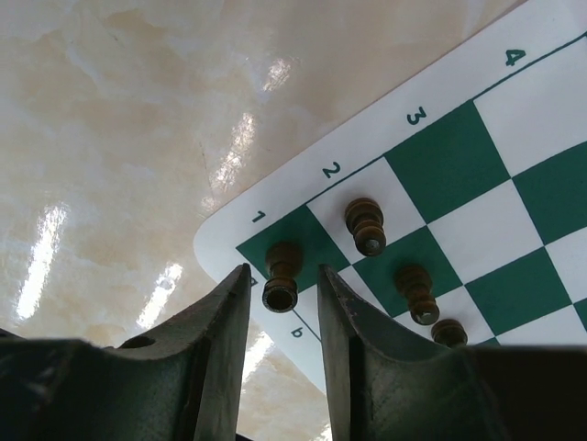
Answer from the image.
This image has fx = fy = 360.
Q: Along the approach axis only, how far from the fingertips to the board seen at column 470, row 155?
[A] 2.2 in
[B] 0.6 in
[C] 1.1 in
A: [C] 1.1 in
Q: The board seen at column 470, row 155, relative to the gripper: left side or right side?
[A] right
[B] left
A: [A] right
